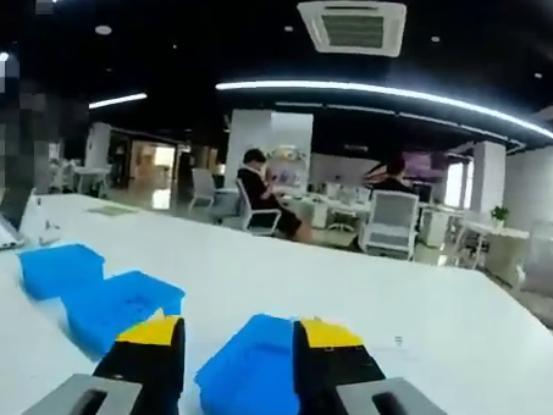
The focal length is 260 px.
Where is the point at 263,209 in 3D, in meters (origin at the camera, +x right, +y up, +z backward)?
(-0.131, -0.018, -2.547)

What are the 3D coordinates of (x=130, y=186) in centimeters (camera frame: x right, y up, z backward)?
(-274.3, 39.7, -430.8)

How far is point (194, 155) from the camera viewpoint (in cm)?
448.4

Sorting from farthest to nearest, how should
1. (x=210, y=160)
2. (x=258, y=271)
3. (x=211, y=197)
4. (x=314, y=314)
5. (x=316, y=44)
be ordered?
(x=210, y=160) > (x=211, y=197) > (x=316, y=44) > (x=258, y=271) > (x=314, y=314)

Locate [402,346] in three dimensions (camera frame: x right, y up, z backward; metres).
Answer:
(0.223, -0.233, -0.359)

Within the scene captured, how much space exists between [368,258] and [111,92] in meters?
5.165

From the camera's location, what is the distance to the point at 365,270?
757mm

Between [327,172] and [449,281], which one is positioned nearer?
[449,281]

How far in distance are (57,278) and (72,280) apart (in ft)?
0.105

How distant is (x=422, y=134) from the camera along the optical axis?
4353 millimetres

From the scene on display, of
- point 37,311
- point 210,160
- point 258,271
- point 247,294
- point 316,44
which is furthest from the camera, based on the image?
point 210,160

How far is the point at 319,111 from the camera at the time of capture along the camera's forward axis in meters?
4.699

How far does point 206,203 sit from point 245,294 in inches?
104.28

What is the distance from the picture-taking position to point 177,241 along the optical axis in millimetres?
795

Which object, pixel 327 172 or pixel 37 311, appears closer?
pixel 37 311

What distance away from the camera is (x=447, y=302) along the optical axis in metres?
0.531

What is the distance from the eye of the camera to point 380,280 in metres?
0.679

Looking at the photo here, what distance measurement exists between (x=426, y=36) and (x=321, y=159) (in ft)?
10.319

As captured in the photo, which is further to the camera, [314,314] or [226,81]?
[226,81]

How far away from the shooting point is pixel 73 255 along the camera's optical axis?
432mm

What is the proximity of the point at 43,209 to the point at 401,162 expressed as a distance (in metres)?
2.967

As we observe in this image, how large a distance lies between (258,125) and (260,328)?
4.602 metres

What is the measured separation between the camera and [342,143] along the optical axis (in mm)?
4704
